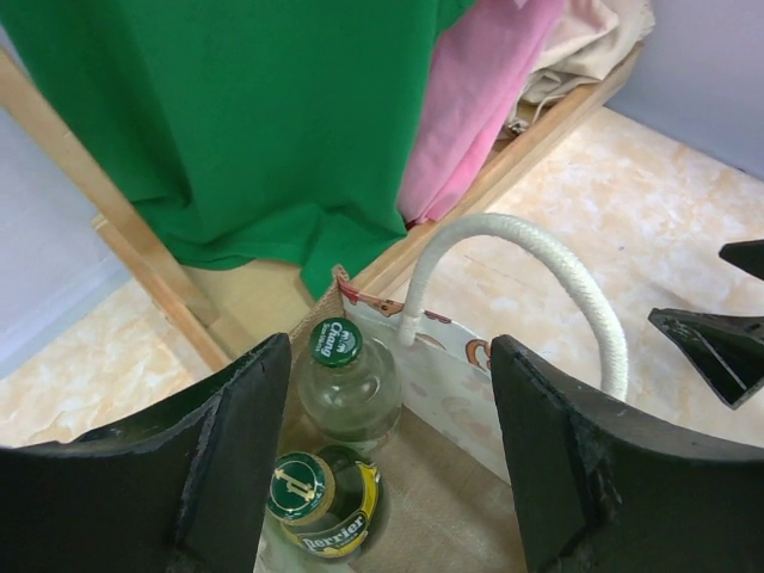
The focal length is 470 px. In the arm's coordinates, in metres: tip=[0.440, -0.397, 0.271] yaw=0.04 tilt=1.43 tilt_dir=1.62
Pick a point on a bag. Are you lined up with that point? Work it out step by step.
Bag: at (444, 466)
Where the gripper would land if lowered straight down: (411, 481)
Gap right in the picture ~ 0.026 m
Gap up in the picture ~ 0.011 m
Picture right, in the arm's axes = (cos(yaw), sin(yaw)) = (cos(0.04), sin(0.04)) = (0.999, 0.040)
Picture up, in the arm's axes = (-sin(yaw), cos(yaw)) = (-0.040, 0.999)
Move = gap right * picture right + gap up * picture up = 0.026 * (0.999, 0.040) + 0.011 * (-0.040, 0.999) = (0.026, 0.012) m
Target = tip + move = (0.440, -0.397) + (0.026, 0.012) = (0.466, -0.385) m
Length of the move = sqrt(0.026**2 + 0.012**2) = 0.029 m
Lined up (within 0.02 m)? 0.029 >= 0.02, so no
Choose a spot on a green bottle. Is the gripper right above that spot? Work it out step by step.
Green bottle: at (349, 384)
Where the gripper would land if lowered straight down: (411, 481)
Gap right in the picture ~ -0.030 m
Gap up in the picture ~ 0.027 m
Picture right, in the arm's axes = (cos(yaw), sin(yaw)) = (cos(0.04), sin(0.04)) = (0.999, 0.040)
Picture up, in the arm's axes = (-sin(yaw), cos(yaw)) = (-0.040, 0.999)
Move = gap right * picture right + gap up * picture up = -0.030 * (0.999, 0.040) + 0.027 * (-0.040, 0.999) = (-0.031, 0.026) m
Target = tip + move = (0.440, -0.397) + (-0.031, 0.026) = (0.409, -0.371) m
Length of the move = sqrt((-0.031)**2 + 0.026**2) = 0.040 m
Lined up (within 0.02 m)? 0.040 >= 0.02, so no
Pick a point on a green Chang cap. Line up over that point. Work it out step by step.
Green Chang cap: at (336, 339)
Where the gripper would land if lowered straight down: (411, 481)
Gap right in the picture ~ -0.032 m
Gap up in the picture ~ 0.039 m
Picture right, in the arm's axes = (cos(yaw), sin(yaw)) = (cos(0.04), sin(0.04)) = (0.999, 0.040)
Picture up, in the arm's axes = (-sin(yaw), cos(yaw)) = (-0.040, 0.999)
Move = gap right * picture right + gap up * picture up = -0.032 * (0.999, 0.040) + 0.039 * (-0.040, 0.999) = (-0.034, 0.038) m
Target = tip + move = (0.440, -0.397) + (-0.034, 0.038) = (0.406, -0.359) m
Length of the move = sqrt((-0.034)**2 + 0.038**2) = 0.051 m
Lined up before moving (within 0.02 m)? 0.051 >= 0.02, so no
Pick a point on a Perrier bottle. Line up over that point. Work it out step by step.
Perrier bottle: at (327, 498)
Where the gripper would land if lowered straight down: (411, 481)
Gap right in the picture ~ -0.029 m
Gap up in the picture ~ -0.036 m
Picture right, in the arm's axes = (cos(yaw), sin(yaw)) = (cos(0.04), sin(0.04)) = (0.999, 0.040)
Picture up, in the arm's axes = (-sin(yaw), cos(yaw)) = (-0.040, 0.999)
Move = gap right * picture right + gap up * picture up = -0.029 * (0.999, 0.040) + (-0.036) * (-0.040, 0.999) = (-0.028, -0.037) m
Target = tip + move = (0.440, -0.397) + (-0.028, -0.037) = (0.412, -0.434) m
Length of the move = sqrt((-0.028)**2 + (-0.037)**2) = 0.046 m
Lined up before moving (within 0.02 m)? 0.046 >= 0.02, so no
